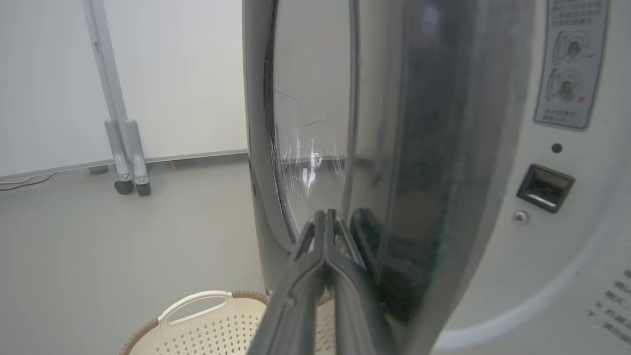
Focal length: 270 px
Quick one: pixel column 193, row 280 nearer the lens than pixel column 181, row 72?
Yes
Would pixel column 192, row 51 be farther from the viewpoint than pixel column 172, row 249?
Yes
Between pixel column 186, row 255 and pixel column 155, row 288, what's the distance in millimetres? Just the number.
117
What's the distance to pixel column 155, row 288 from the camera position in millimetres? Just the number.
612
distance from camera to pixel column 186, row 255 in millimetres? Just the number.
718
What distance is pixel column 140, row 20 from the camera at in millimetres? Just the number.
927
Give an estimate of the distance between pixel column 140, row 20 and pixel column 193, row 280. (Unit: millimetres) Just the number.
884
